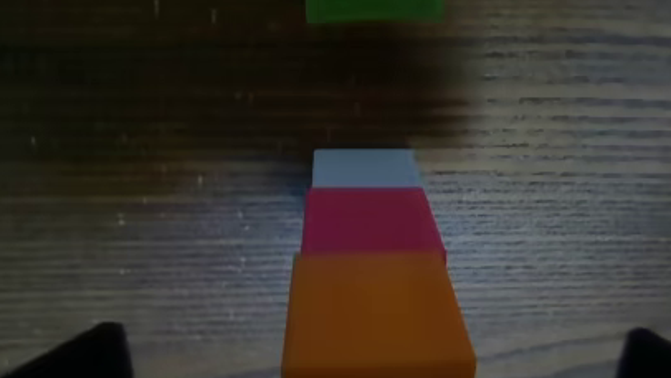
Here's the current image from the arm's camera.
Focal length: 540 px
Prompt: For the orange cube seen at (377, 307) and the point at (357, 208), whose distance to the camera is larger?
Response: The point at (357, 208).

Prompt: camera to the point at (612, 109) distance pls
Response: 0.136m.

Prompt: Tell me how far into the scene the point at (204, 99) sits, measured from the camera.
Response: 0.133m.

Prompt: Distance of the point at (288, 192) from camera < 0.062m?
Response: Nope.

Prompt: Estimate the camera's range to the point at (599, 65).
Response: 0.131m.

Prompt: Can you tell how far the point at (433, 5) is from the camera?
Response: 0.097m.

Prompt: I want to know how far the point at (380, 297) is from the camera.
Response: 0.082m.

